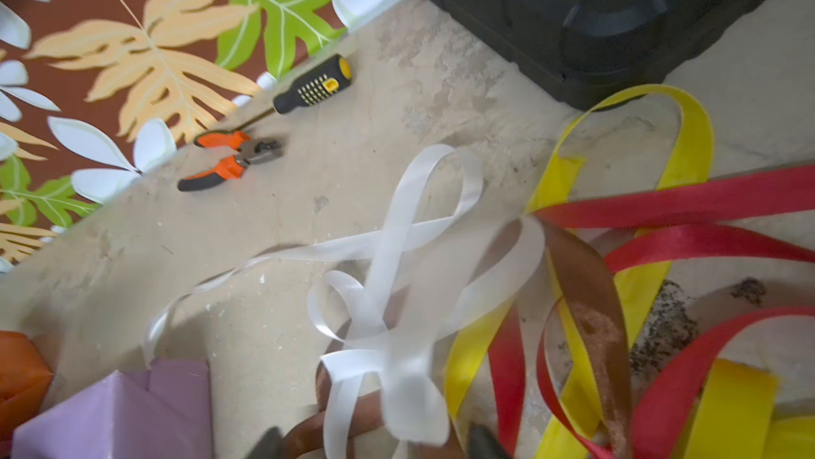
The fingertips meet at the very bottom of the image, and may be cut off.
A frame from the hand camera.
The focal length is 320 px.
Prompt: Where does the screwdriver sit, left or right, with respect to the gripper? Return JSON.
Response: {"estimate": "left"}

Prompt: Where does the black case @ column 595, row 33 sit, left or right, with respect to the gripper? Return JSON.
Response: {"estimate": "right"}

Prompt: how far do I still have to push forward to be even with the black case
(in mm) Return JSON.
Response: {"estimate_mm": 130}

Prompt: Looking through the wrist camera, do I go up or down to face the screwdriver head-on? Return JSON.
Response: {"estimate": "up"}

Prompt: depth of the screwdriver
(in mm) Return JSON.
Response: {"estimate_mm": 308}

